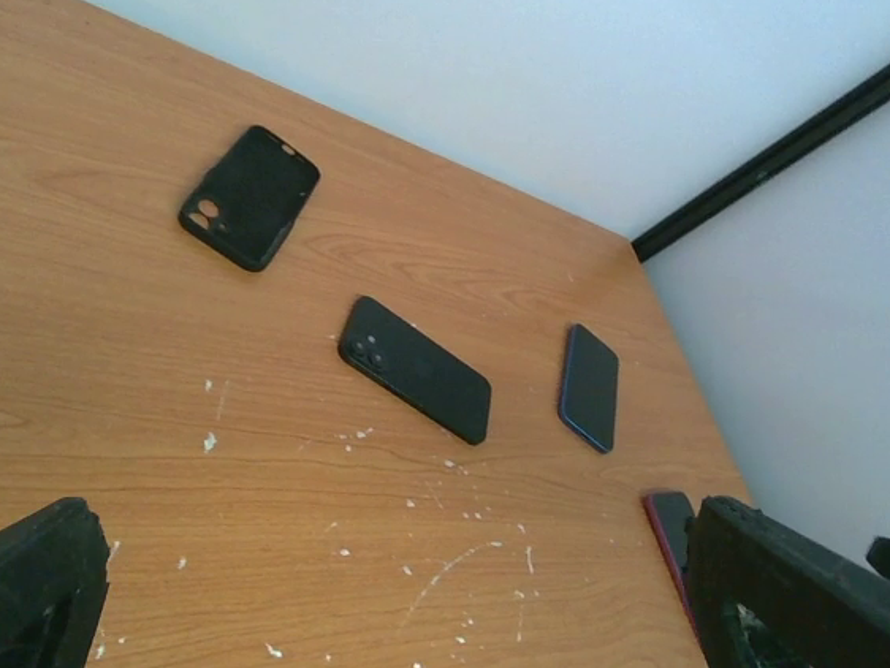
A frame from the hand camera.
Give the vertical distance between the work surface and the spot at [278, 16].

approx. 63 mm

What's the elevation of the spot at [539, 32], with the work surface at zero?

approx. 175 mm

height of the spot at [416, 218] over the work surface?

approx. 0 mm

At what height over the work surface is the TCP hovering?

approx. 263 mm

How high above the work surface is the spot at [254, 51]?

approx. 20 mm

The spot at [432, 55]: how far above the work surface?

approx. 100 mm

